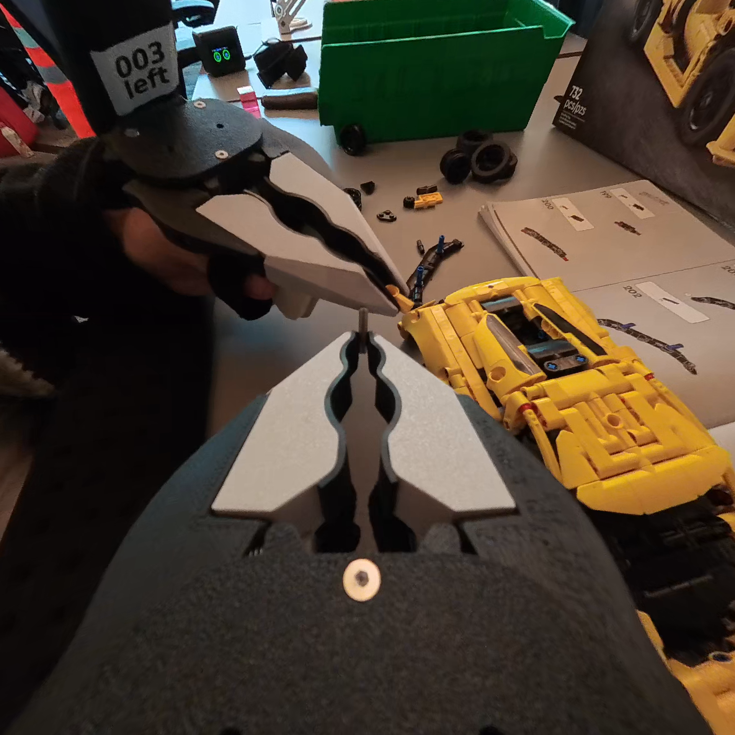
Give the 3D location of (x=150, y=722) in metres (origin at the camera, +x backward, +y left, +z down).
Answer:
(-0.037, 0.026, 0.043)

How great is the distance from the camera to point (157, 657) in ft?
0.137

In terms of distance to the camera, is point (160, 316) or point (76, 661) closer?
point (76, 661)

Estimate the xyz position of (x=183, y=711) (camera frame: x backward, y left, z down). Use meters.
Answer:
(-0.038, 0.023, 0.042)

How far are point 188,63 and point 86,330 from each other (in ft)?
2.436

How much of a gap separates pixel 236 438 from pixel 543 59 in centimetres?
52.8

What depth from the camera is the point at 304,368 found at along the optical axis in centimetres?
10.8

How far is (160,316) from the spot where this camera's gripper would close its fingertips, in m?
0.213

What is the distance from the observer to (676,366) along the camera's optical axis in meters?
0.203

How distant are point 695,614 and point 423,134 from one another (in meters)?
0.519

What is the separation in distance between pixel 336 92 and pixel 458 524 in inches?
19.04

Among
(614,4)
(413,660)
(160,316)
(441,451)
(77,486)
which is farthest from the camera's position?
(614,4)

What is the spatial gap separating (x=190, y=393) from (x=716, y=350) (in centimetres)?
36.3

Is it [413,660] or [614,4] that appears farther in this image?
[614,4]

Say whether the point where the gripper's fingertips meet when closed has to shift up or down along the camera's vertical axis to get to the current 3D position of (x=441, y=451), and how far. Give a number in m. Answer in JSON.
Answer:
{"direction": "down", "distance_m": 0.036}

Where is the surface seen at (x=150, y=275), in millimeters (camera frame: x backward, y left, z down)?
(-231, 162, -69)

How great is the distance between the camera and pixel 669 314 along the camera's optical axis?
0.236m

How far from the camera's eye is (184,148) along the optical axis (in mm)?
150

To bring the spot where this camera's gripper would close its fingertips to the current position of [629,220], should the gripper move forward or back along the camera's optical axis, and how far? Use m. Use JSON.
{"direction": "forward", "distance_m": 0.157}

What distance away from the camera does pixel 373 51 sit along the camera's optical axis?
343mm

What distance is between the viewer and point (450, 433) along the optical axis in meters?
0.082

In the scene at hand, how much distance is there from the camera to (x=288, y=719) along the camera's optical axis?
37 millimetres

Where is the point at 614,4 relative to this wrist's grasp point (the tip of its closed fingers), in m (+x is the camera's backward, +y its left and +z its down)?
(-0.175, -0.263, -0.370)

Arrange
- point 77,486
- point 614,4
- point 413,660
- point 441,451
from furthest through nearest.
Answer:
point 614,4 > point 77,486 > point 441,451 > point 413,660

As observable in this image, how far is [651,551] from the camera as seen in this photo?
5.20 inches

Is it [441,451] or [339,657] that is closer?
[339,657]

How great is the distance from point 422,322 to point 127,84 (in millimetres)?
187
